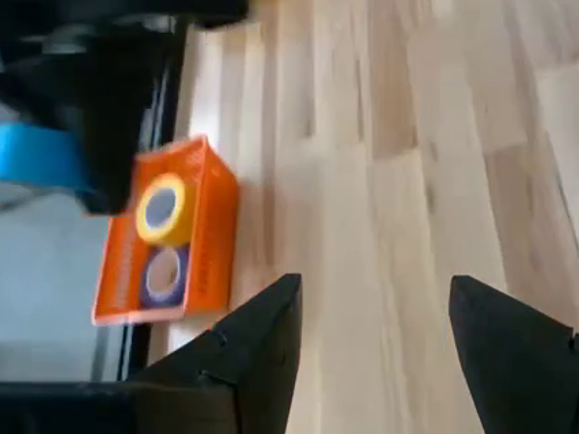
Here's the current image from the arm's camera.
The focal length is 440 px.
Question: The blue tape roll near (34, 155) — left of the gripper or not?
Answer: Yes.

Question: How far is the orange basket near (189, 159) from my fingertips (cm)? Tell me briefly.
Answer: About 32.1 centimeters from the orange basket.

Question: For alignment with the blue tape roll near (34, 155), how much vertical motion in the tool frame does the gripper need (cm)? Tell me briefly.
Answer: Target offset 2.0 centimeters up.

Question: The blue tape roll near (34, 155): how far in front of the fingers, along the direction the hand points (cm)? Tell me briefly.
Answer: I'd say 9.2 centimeters.

